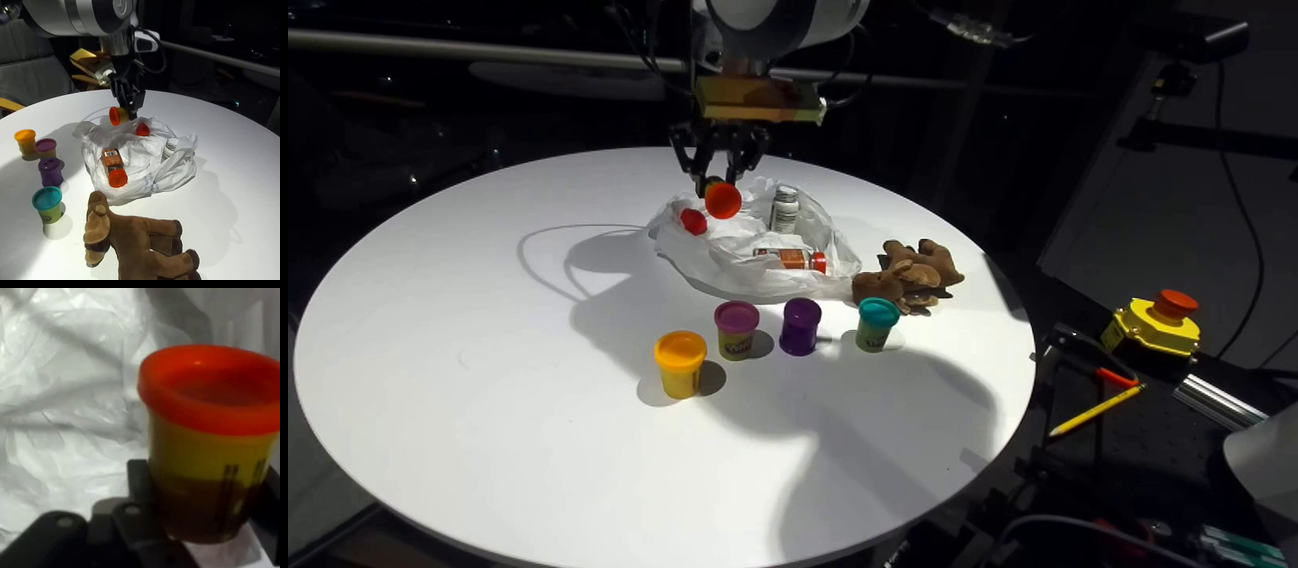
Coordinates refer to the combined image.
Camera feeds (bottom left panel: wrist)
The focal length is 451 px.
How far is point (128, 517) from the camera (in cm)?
12.2
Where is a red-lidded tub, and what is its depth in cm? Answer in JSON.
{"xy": [221, 439], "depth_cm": 11.9}
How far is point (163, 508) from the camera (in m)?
0.148
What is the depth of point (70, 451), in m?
0.275
